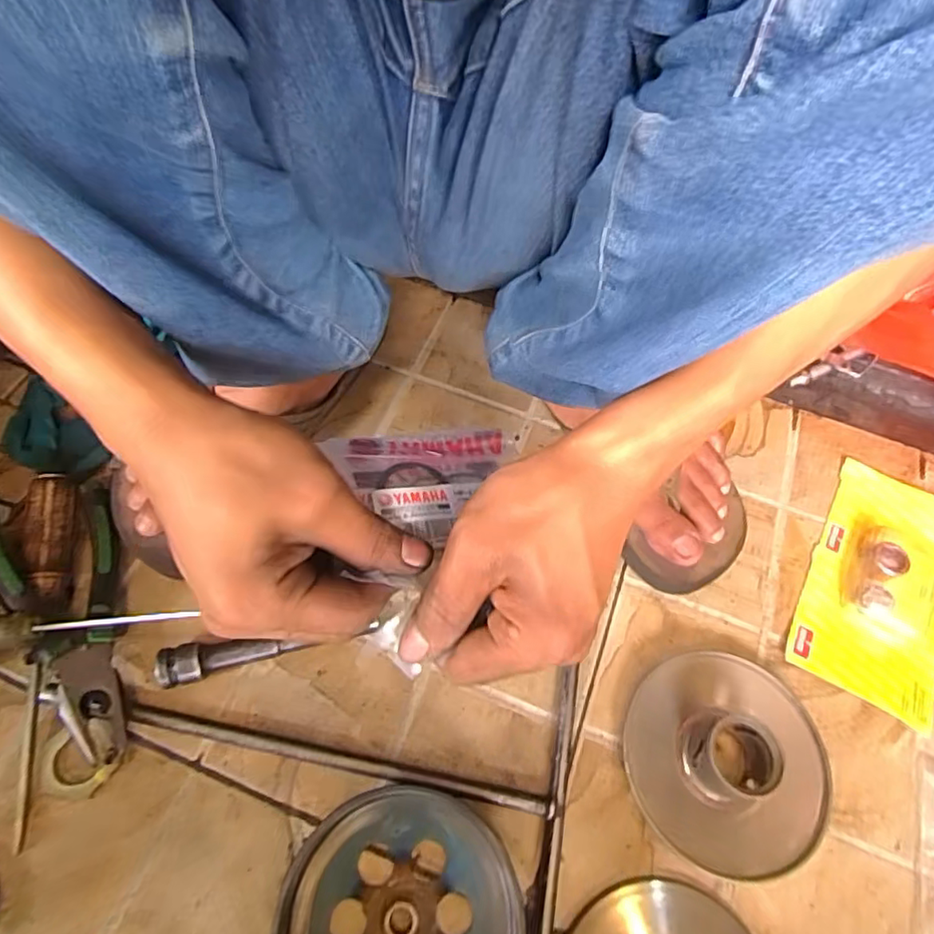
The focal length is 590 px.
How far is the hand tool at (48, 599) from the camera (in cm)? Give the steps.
Opposite edges: (22, 501), (24, 841)
Real size parallel to the image plane: about 20.0 cm
Size in pixels = sqrt((24 - 22)^2 + (841 - 501)^2) = 340 px
Distance from the camera = focal length * real size / size in pixels = 590 * 20.0 / 340 = 34.7 cm
